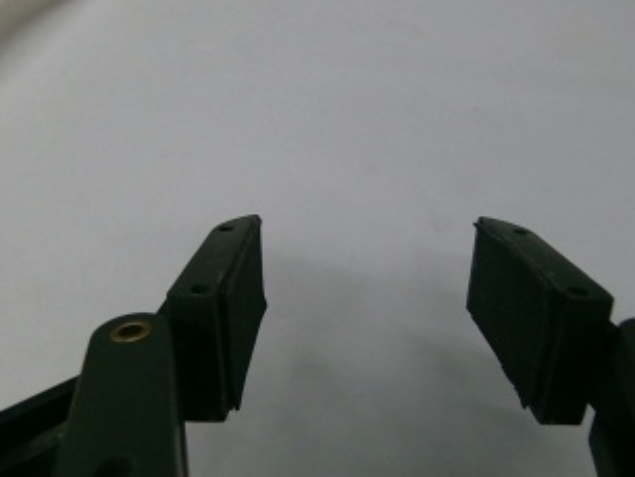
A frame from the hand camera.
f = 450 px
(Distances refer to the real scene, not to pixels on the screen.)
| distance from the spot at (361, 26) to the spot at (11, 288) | 0.176 m |
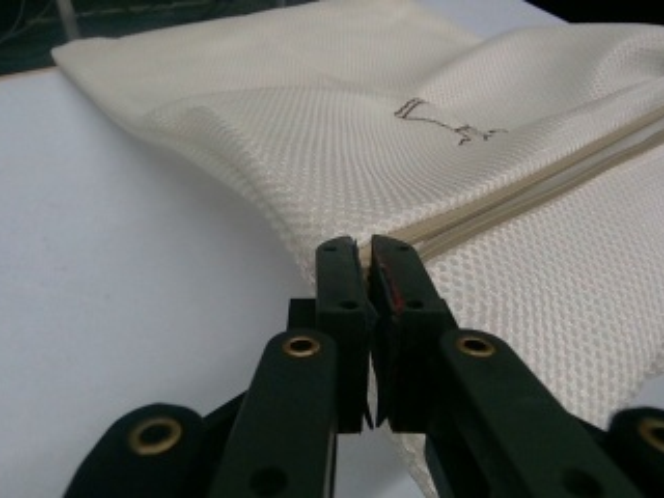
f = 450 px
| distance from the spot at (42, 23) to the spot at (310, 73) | 1.520 m |
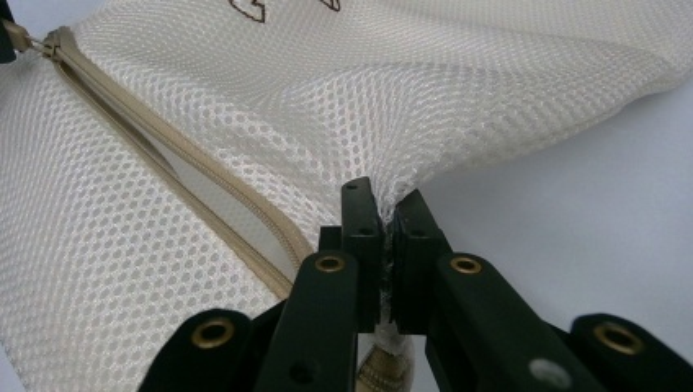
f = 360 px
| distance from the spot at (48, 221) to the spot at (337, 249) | 0.123 m |
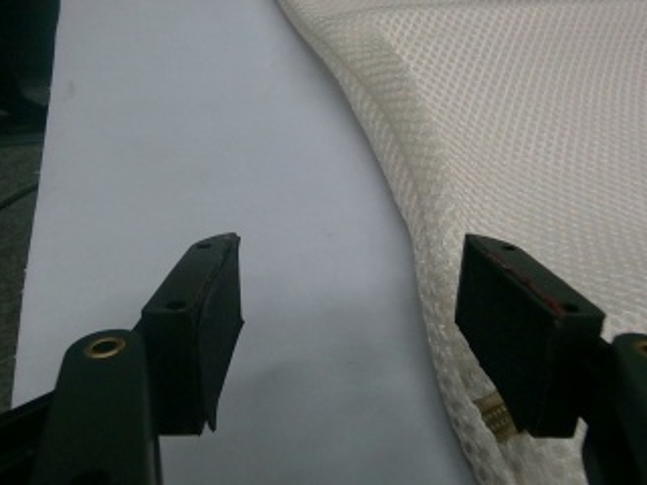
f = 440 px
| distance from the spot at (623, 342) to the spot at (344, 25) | 0.193 m |
